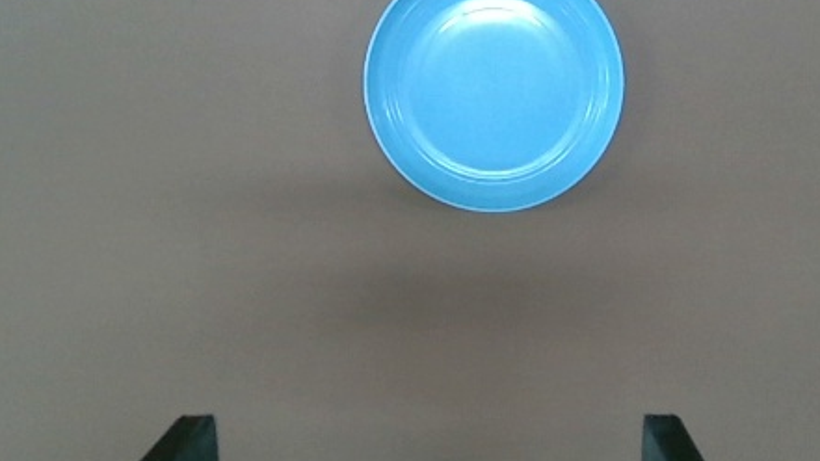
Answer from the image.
[request] up/down in my cam frame to face the blue plate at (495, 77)
Return JSON.
[reply] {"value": "up"}
[request] What lateral offset separates the blue plate from the gripper's fingertips? Report lengths in millimetres. A rough figure will do. Return JSON. Use signs: + is right.
[reply] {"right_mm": 23}
[request] Suppose you drive the end effector forward by 200 mm. Would you still come up short of the blue plate? Return JSON.
[reply] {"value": true}
